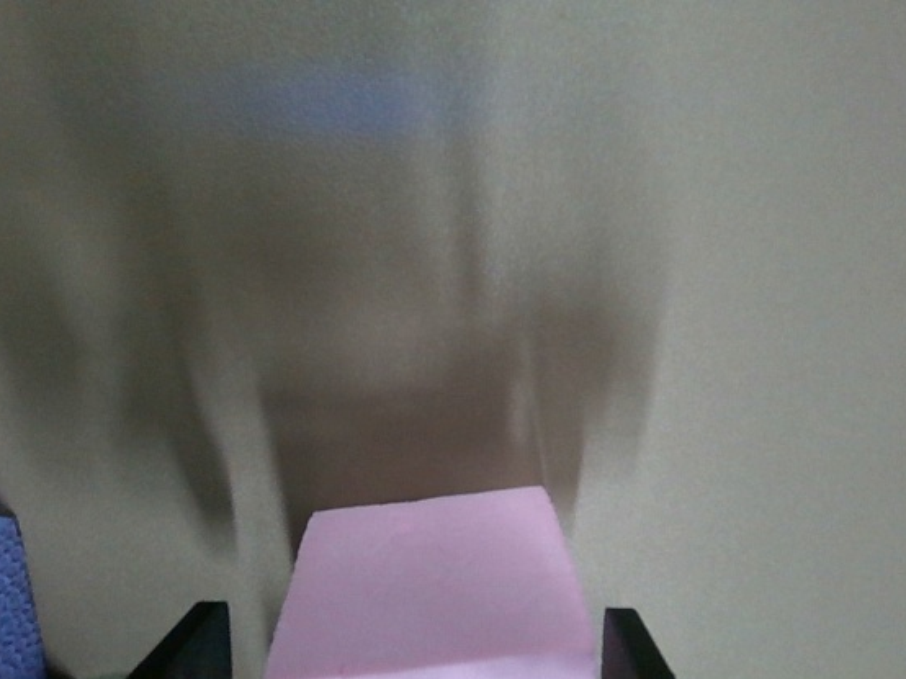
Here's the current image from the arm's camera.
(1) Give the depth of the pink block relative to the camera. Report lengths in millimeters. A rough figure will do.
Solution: Depth: 116 mm.
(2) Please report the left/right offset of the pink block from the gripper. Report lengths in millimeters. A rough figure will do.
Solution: 6 mm right.
